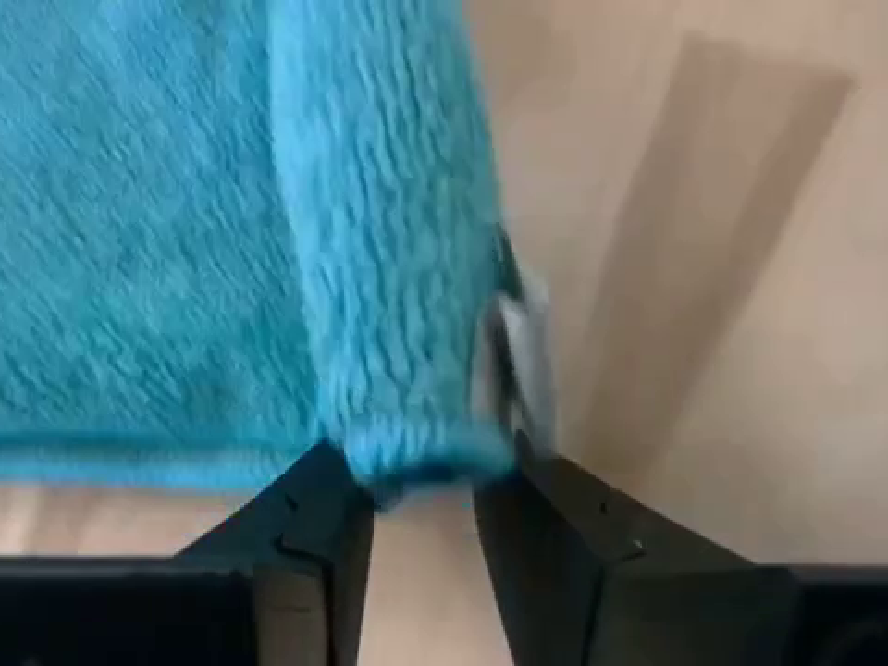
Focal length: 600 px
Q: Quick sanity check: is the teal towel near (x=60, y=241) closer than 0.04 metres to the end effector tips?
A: No.
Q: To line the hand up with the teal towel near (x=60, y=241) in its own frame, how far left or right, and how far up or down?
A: Left 0.077 metres, then up 0.032 metres.
